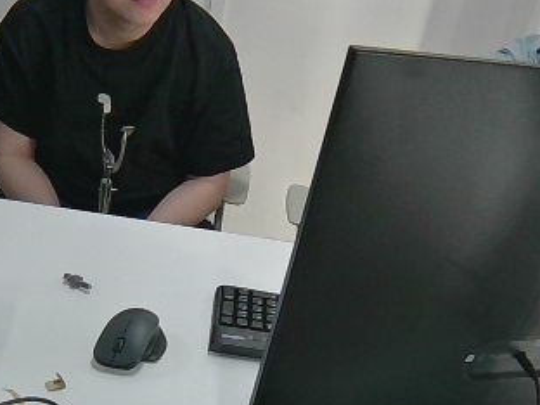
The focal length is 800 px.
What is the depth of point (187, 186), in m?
1.61
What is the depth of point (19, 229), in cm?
113.3
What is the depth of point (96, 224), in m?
1.18
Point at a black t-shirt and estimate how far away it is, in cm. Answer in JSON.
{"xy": [175, 85], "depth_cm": 150.5}
